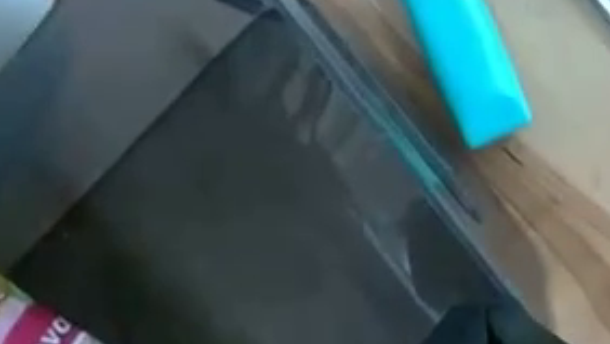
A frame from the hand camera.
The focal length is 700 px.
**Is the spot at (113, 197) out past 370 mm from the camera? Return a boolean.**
false

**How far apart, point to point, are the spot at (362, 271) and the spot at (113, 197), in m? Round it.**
0.09 m

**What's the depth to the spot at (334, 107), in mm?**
201 mm

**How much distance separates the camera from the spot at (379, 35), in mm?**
196 mm

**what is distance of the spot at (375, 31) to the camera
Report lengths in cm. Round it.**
20 cm

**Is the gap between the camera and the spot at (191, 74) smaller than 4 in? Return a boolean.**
false

